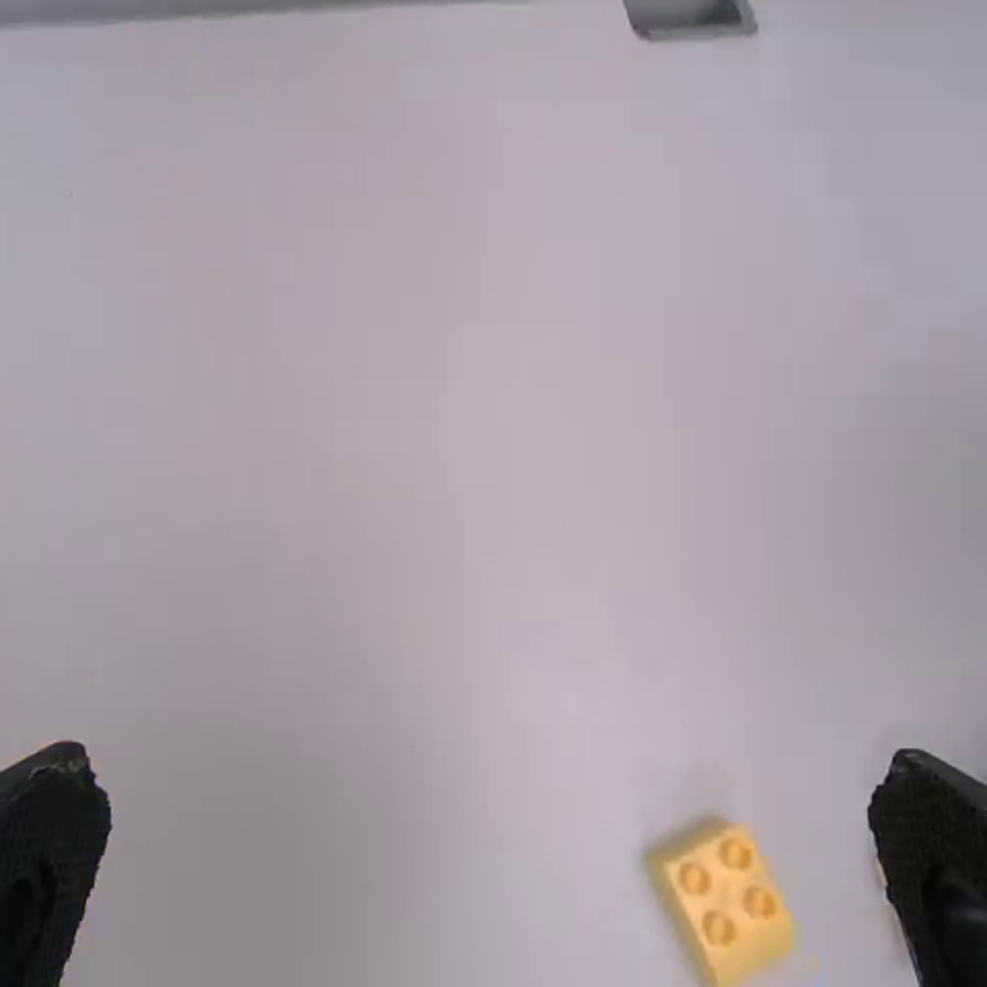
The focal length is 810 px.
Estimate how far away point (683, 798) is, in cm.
28.4
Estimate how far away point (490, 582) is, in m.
0.297
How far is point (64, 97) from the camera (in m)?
0.333
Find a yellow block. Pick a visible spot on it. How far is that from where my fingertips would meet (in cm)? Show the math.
Where the fingertips would meet: at (486, 792), depth: about 9.5 cm
Yellow block: at (722, 901), depth: about 25.8 cm
Forward = object depth - fingertip depth = 25.8 - 9.5 = 16.3 cm
Right of the fingertips: about 7.7 cm
Down from the fingertips: about 9.5 cm
Total distance = sqrt(forward^2 + right^2 + down^2) = sqrt(16.3^2 + 7.7^2 + 9.5^2) = 20.4 cm
